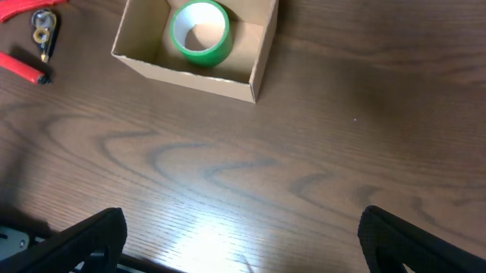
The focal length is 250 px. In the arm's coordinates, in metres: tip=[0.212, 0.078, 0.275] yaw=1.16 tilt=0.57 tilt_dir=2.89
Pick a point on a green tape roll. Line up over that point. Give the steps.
Green tape roll: at (211, 56)
Where the gripper would land: (261, 182)
Offset right in the picture ≈ -0.072 m
Offset up in the picture ≈ 0.189 m
Picture right, in the arm's axes = (cos(yaw), sin(yaw)) = (cos(1.16), sin(1.16)) = (0.399, 0.917)
Picture up, in the arm's axes = (-sin(yaw), cos(yaw)) = (-0.917, 0.399)
Move = offset right · picture right + offset up · picture up = -0.072 · (0.399, 0.917) + 0.189 · (-0.917, 0.399) = (-0.202, 0.009) m
Goal = tip + move = (0.212, 0.078) + (-0.202, 0.009) = (0.010, 0.087) m
Distance to move = √((-0.202)² + 0.009²) = 0.202 m
Lined up already (within 0.02 m)? 0.202 ≥ 0.02, so no
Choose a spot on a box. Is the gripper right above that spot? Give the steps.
Box: at (144, 48)
Where the gripper would land: (261, 182)
Offset right in the picture ≈ -0.177 m
Offset up in the picture ≈ 0.206 m
Picture right, in the arm's axes = (cos(yaw), sin(yaw)) = (cos(1.16), sin(1.16)) = (0.399, 0.917)
Picture up, in the arm's axes = (-sin(yaw), cos(yaw)) = (-0.917, 0.399)
Move = offset right · picture right + offset up · picture up = -0.177 · (0.399, 0.917) + 0.206 · (-0.917, 0.399) = (-0.260, -0.080) m
Goal = tip + move = (0.212, 0.078) + (-0.260, -0.080) = (-0.048, -0.002) m
Distance to move = √((-0.260)² + (-0.080)²) = 0.272 m
Lined up (within 0.02 m)? 0.272 ≥ 0.02, so no
